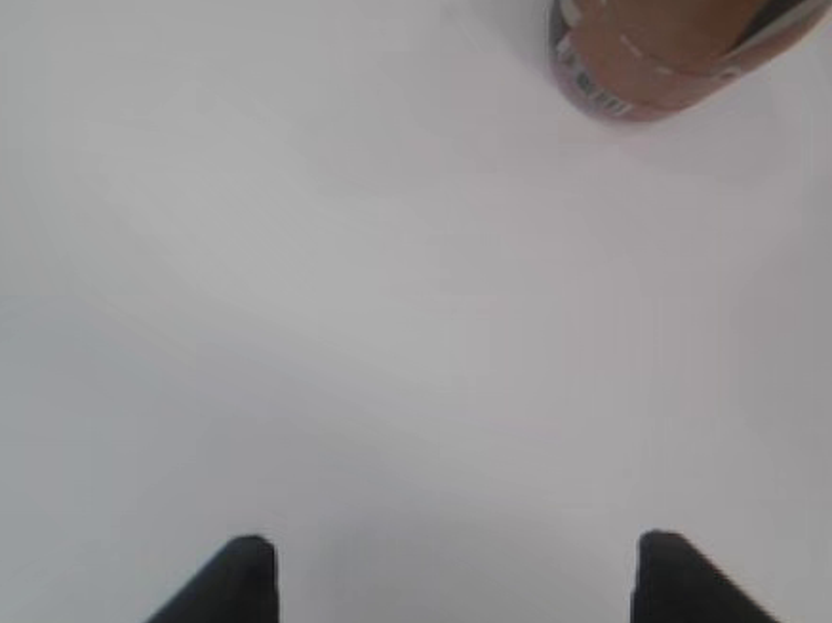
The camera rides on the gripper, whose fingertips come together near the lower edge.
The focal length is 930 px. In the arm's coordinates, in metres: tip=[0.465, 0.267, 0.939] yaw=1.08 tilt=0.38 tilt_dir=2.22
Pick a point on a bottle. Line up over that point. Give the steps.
Bottle: at (661, 14)
Going straight down, the gripper lands at: (358, 445)
Offset right in the image ≈ 0.065 m
Offset up in the image ≈ 0.110 m
Image right, in the arm's axes = (cos(yaw), sin(yaw)) = (cos(1.08), sin(1.08)) = (0.471, 0.882)
Image up, in the arm's axes = (-sin(yaw), cos(yaw)) = (-0.882, 0.471)
Move = offset right × image right + offset up × image up = 0.065 × (0.471, 0.882) + 0.110 × (-0.882, 0.471) = (-0.066, 0.109) m
Target = tip + move = (0.465, 0.267) + (-0.066, 0.109) = (0.399, 0.376) m
Length of the move = √((-0.066)² + 0.109²) = 0.127 m
Lined up to begin with (within 0.02 m)? 0.127 ≥ 0.02, so no
